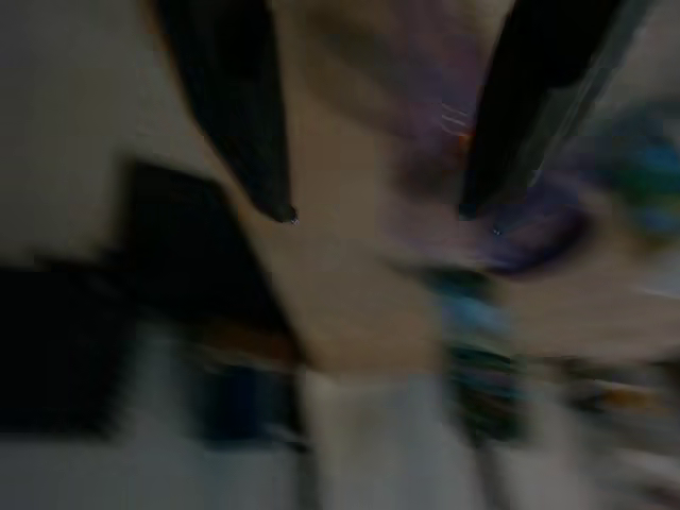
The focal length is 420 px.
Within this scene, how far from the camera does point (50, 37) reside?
847 mm
